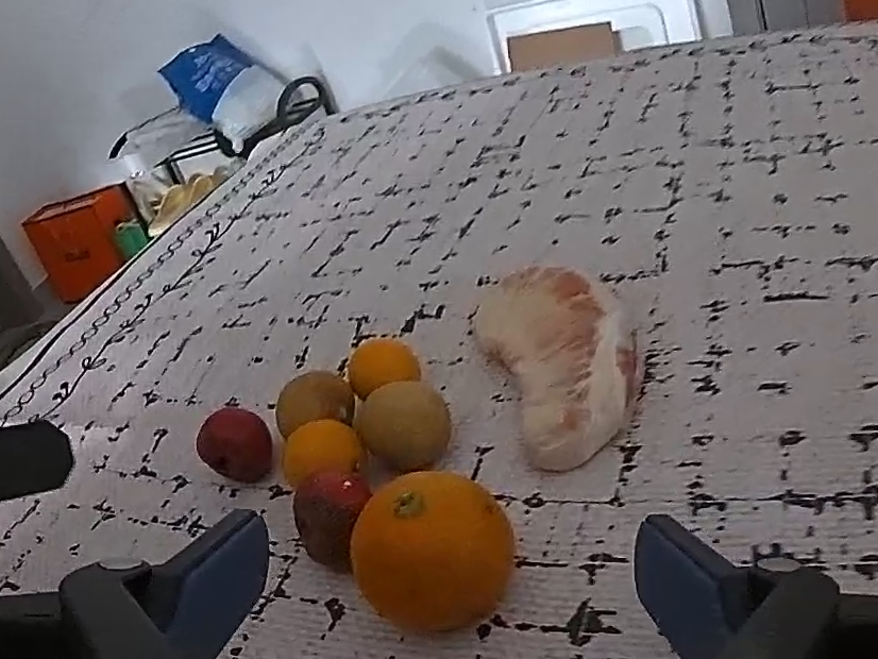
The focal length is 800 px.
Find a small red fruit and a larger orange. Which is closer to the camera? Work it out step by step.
Small red fruit: at (234, 441), depth ~ 24.9 cm
Larger orange: at (435, 542), depth ~ 17.3 cm
Comparison: 17.3 < 24.9
Answer: larger orange
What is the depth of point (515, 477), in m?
0.220
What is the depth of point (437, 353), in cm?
28.1
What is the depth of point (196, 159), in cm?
202.8
